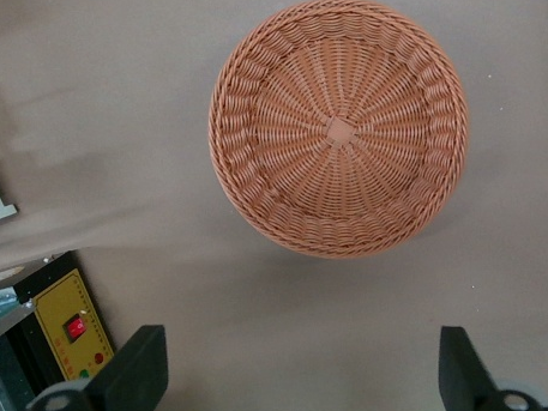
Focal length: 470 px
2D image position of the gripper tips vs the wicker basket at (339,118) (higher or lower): lower
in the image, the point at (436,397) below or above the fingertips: below
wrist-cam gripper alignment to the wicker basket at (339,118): right: 0.013 m; up: 0.065 m
